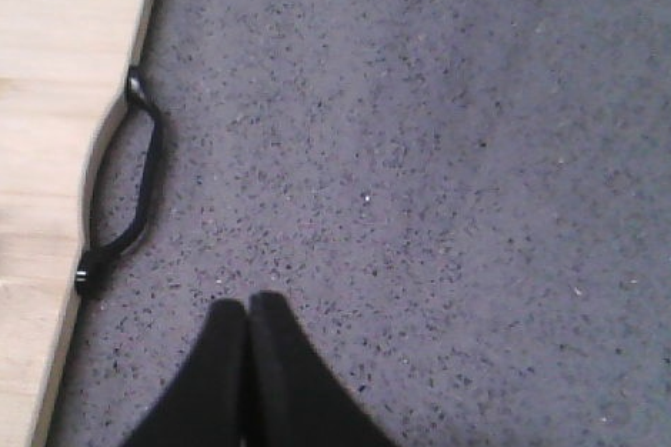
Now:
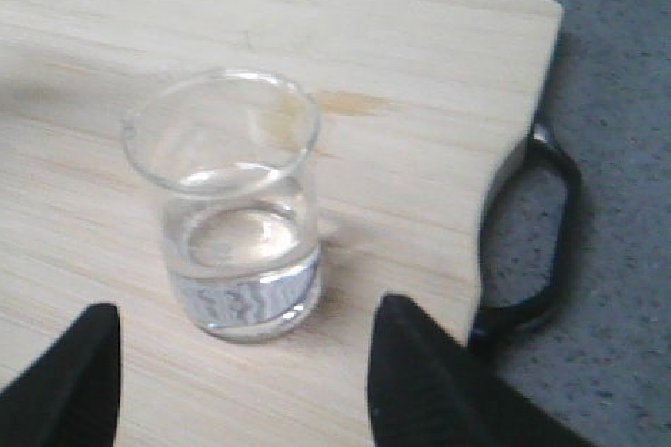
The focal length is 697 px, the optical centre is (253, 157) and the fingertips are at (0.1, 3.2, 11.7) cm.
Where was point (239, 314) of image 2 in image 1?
out of view
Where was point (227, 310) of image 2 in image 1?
out of view
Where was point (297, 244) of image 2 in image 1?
out of view
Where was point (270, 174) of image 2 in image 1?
out of view
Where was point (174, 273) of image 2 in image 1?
out of view
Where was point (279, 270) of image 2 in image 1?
out of view
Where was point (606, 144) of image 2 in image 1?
[190, 79]
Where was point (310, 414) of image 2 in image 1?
out of view
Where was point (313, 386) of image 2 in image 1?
out of view
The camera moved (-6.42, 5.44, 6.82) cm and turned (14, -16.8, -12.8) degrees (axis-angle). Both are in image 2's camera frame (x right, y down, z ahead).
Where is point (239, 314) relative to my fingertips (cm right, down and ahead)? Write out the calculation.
Same point in image 1: out of view, so can't triangulate
Depth ~ 18.8 cm
Right of the camera = (x - centre x) * depth / focal length = (239 - 253) * 18.8 / 697 = -0.4 cm
Down from the camera = (y - centre y) * depth / focal length = (314 - 157) * 18.8 / 697 = 4.2 cm
Offset = (right, down, depth) - fingertips = (-0.4, 4.2, 18.8) - (0.1, 3.2, 11.7) = (-0.5, 1.0, 7.1) cm
Between the fingers? no
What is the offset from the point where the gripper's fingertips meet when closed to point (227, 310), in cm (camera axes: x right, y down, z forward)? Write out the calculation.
Same point in image 1: out of view, so can't triangulate
Depth ~ 18.8 cm
Right of the camera = (x - centre x) * depth / focal length = (227 - 253) * 18.8 / 697 = -0.7 cm
Down from the camera = (y - centre y) * depth / focal length = (310 - 157) * 18.8 / 697 = 4.1 cm
Offset = (right, down, depth) - fingertips = (-0.7, 4.1, 18.8) - (0.1, 3.2, 11.7) = (-0.8, 0.9, 7.1) cm
Between the fingers? no
